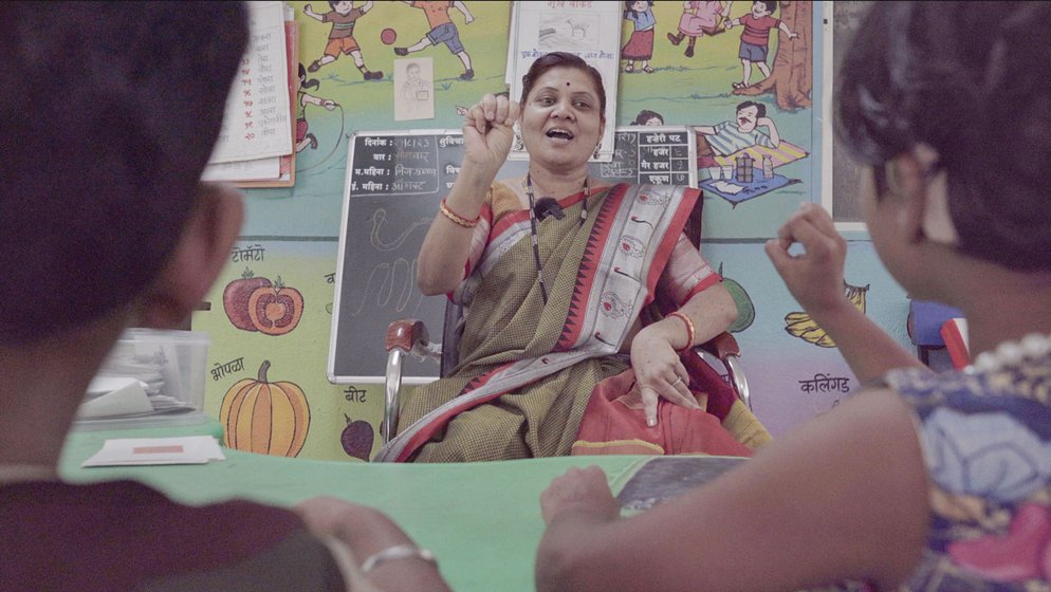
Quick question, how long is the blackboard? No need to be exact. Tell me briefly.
1.0 m end to end.

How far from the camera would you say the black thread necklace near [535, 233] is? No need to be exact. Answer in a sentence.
It's roughly 2.4 m from the lens.

